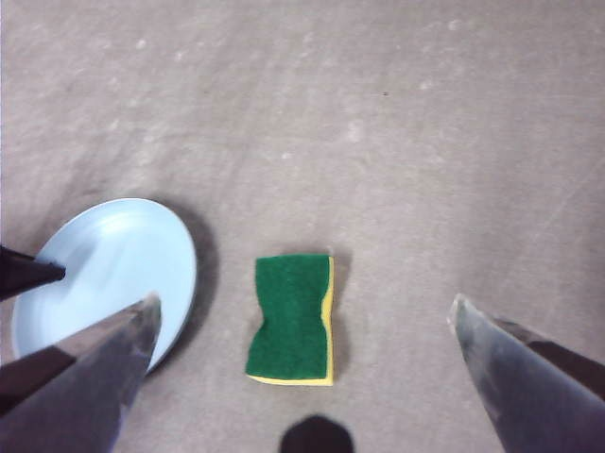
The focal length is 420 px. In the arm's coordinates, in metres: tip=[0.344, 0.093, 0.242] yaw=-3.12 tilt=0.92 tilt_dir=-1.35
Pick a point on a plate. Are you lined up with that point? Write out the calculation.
Plate: pixel (127, 249)
Where the gripper would land, going straight down: (381, 405)
Gap right in the image ≈ -0.250 m
Gap up in the image ≈ 0.156 m
Image right, in the arm's axes = (cos(yaw), sin(yaw)) = (cos(-3.12), sin(-3.12)) = (-1.000, -0.022)
Image up, in the arm's axes = (-sin(yaw), cos(yaw)) = (0.022, -1.000)
Move = gap right × image right + gap up × image up = -0.250 × (-1.000, -0.022) + 0.156 × (0.022, -1.000) = (0.253, -0.150) m
New position = tip + move = (0.344, 0.093) + (0.253, -0.150) = (0.597, -0.057) m
Distance to move = √(0.253² + (-0.150)²) = 0.294 m
Lined up (within 0.02 m)? 0.294 ≥ 0.02, so no
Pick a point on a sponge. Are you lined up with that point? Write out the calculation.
Sponge: pixel (290, 348)
Where the gripper would land, going straight down: (381, 405)
Gap right in the image ≈ -0.062 m
Gap up in the image ≈ 0.037 m
Image right, in the arm's axes = (cos(yaw), sin(yaw)) = (cos(-3.12), sin(-3.12)) = (-1.000, -0.022)
Image up, in the arm's axes = (-sin(yaw), cos(yaw)) = (0.022, -1.000)
Move = gap right × image right + gap up × image up = -0.062 × (-1.000, -0.022) + 0.037 × (0.022, -1.000) = (0.063, -0.036) m
New position = tip + move = (0.344, 0.093) + (0.063, -0.036) = (0.407, 0.057) m
Distance to move = √(0.063² + (-0.036)²) = 0.073 m
Lined up (within 0.02 m)? 0.073 ≥ 0.02, so no
